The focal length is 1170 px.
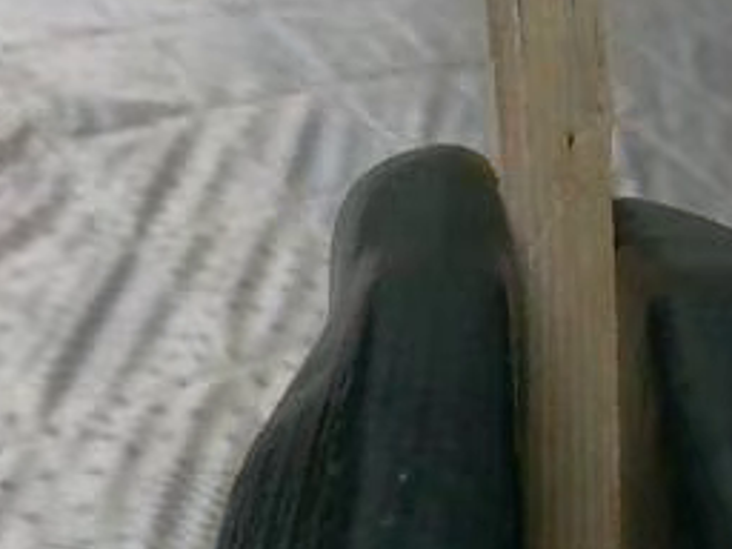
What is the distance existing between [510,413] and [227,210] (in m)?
0.585

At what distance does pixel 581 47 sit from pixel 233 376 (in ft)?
1.602

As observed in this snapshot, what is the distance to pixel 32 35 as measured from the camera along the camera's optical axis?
727 mm

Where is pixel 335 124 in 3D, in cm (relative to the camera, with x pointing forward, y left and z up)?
(72.1, 1.8, 9.4)

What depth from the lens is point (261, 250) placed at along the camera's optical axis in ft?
2.049

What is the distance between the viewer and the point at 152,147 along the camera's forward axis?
2.196 ft

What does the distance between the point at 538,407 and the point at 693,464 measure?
15mm

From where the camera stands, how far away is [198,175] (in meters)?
0.658

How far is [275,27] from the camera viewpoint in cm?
78.9

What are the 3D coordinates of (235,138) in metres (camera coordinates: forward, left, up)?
(0.691, 0.075, 0.081)

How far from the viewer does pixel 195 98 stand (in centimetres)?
71.2

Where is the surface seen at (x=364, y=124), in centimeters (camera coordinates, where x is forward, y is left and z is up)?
(72.8, 0.0, 9.5)

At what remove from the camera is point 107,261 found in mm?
595

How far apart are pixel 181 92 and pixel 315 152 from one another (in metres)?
0.092

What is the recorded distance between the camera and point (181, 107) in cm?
70.1

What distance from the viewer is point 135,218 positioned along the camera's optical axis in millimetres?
622

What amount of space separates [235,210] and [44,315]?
0.125m

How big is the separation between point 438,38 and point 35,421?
0.428 meters
